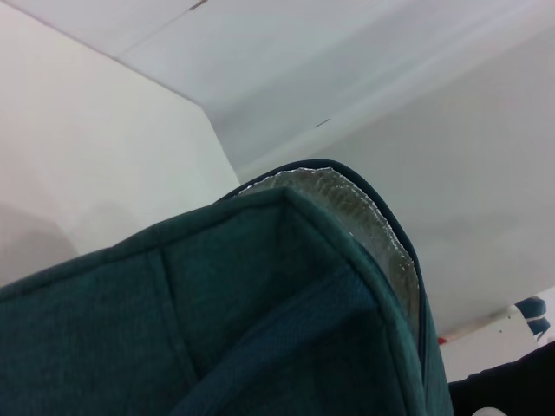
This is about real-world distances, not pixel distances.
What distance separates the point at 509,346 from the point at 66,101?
131.3 centimetres

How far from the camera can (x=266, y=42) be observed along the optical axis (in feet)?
2.223

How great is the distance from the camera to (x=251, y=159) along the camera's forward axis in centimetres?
116.3

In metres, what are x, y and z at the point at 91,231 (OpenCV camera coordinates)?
(-0.130, 0.015, 0.383)

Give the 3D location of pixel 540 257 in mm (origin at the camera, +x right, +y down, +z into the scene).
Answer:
(700, 124, 1391)

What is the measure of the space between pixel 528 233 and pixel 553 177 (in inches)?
6.08

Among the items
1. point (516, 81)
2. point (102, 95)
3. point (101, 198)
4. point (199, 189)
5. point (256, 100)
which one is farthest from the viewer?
point (516, 81)

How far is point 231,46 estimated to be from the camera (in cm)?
65.1

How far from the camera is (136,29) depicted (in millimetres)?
528

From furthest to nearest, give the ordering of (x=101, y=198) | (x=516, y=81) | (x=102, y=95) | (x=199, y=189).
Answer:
(x=516, y=81)
(x=199, y=189)
(x=102, y=95)
(x=101, y=198)

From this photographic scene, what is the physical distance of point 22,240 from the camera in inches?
12.34

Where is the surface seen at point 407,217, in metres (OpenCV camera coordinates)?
(0.346, 0.017, 1.355)

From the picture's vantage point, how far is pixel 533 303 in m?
1.513

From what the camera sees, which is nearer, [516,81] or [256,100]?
[256,100]

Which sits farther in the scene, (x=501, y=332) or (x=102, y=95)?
(x=501, y=332)

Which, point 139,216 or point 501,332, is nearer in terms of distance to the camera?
point 139,216

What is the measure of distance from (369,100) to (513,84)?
0.416 metres

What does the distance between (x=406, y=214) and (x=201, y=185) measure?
0.836 m

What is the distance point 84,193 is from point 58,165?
0.028 m

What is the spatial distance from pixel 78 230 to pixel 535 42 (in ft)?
4.121

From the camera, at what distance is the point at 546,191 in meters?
1.347

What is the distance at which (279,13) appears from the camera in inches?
24.48

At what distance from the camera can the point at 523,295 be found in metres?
1.418
